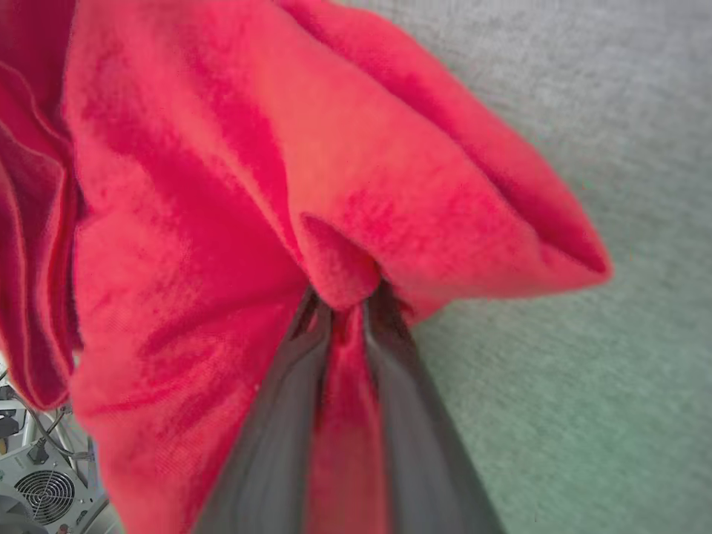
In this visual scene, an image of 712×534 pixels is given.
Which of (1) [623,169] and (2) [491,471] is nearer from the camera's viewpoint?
(1) [623,169]

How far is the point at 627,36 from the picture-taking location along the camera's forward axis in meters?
0.07

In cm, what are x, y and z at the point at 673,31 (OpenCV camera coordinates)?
(6.2, -4.6, 6.9)

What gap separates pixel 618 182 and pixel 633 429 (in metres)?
0.06

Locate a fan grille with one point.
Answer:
(37, 496)

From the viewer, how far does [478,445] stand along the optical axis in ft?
0.32

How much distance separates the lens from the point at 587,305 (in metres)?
0.08

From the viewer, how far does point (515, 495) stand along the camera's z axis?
0.310 feet

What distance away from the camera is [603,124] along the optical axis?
0.07m

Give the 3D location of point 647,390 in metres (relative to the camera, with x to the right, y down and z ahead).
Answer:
(0.063, 0.027, 0.079)

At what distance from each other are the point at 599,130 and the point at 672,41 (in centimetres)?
2.1

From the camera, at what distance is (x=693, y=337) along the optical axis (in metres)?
0.07

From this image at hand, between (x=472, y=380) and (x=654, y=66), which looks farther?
(x=472, y=380)

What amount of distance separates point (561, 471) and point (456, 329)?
0.139ft

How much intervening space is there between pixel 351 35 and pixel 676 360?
0.10m

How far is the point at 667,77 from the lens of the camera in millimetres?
70

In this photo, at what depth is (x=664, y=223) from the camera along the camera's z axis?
7.4cm
